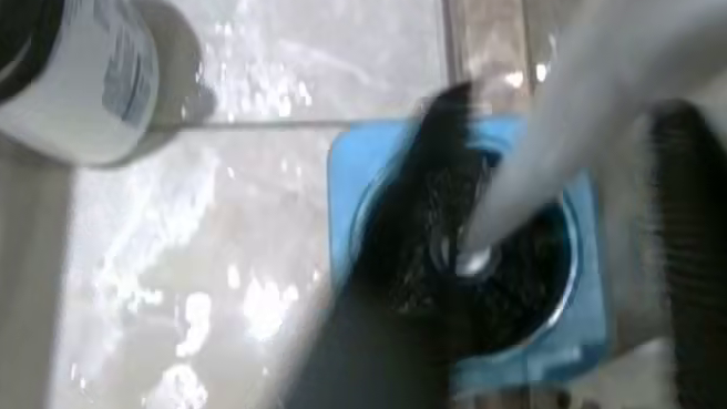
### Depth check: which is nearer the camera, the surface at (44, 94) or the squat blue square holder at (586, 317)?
The squat blue square holder at (586, 317)

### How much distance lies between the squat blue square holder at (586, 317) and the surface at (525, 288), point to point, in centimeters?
Approx. 2.4 cm

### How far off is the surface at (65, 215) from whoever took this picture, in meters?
Approx. 0.442 m

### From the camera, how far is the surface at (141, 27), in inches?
Approx. 16.8 in

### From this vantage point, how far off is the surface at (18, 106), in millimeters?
Approx. 326 mm

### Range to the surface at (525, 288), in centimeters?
Approx. 26.0 cm

